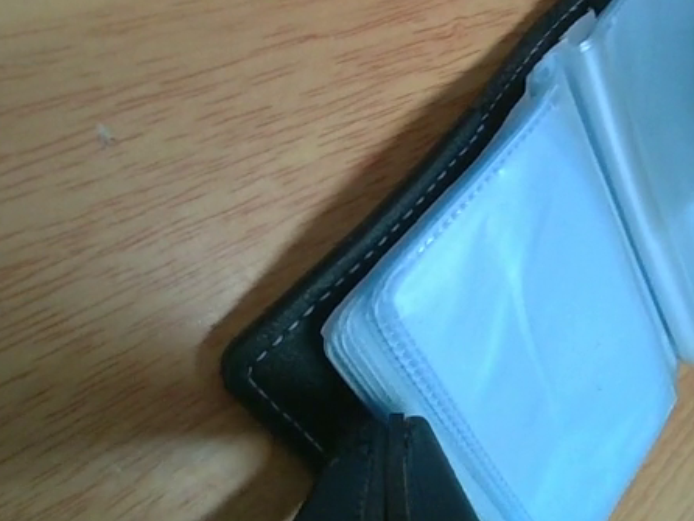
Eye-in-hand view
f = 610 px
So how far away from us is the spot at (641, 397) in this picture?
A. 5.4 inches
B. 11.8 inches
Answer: A
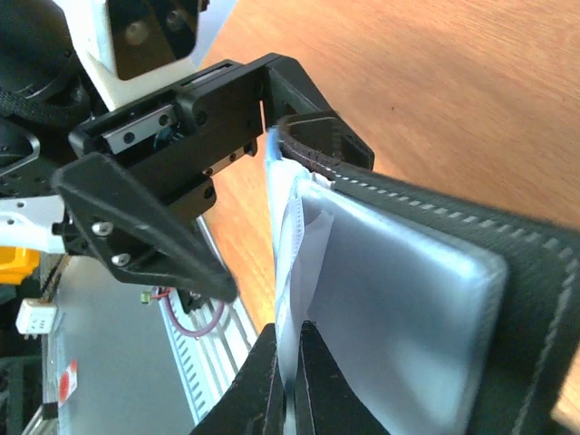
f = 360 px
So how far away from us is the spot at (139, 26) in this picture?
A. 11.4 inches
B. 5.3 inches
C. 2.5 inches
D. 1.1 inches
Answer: B
